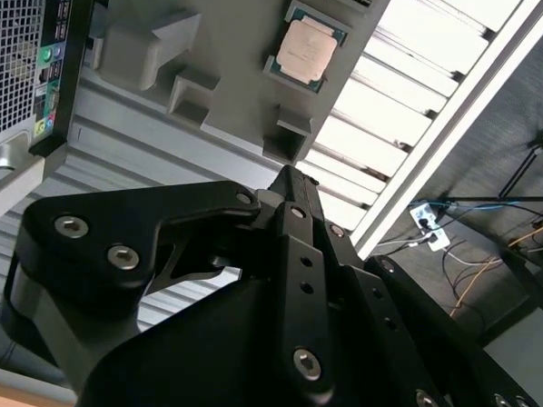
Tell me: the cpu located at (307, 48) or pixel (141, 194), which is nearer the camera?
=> pixel (141, 194)
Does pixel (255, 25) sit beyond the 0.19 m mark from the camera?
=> yes
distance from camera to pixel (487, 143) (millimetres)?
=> 1211 mm
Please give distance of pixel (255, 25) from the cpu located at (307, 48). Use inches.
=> 2.0 in
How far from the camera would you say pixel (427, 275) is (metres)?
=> 1.536 m
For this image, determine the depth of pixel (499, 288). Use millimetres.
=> 1562 mm
